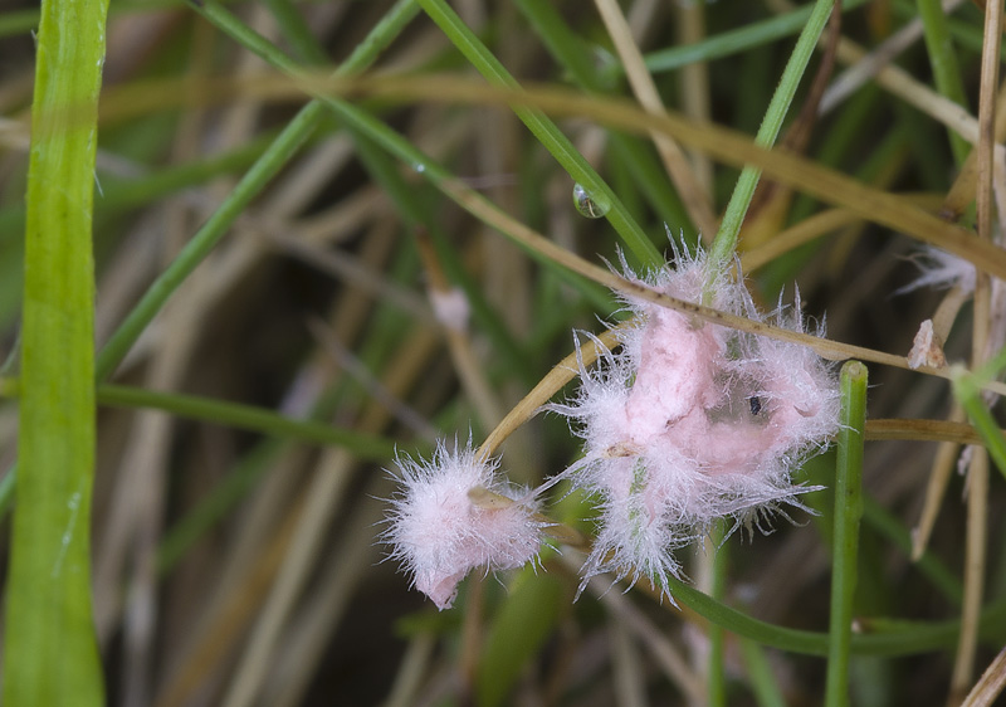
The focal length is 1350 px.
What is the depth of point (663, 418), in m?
0.05
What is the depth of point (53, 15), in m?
0.05
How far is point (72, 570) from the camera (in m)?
0.05
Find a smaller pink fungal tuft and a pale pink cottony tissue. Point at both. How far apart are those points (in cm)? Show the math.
Smaller pink fungal tuft: pixel (458, 522), depth ≈ 4.9 cm
Pale pink cottony tissue: pixel (641, 447), depth ≈ 4.9 cm
Gap across the image ≈ 0.7 cm
Depth gap = 4.9 - 4.9 = 0.0 cm
Straight-line distance = sqrt(gap across the image^2 + depth gap^2) = sqrt(0.7^2 + 0.0^2) = 0.7 cm
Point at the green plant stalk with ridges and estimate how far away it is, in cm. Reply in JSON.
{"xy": [845, 530], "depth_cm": 5.2}
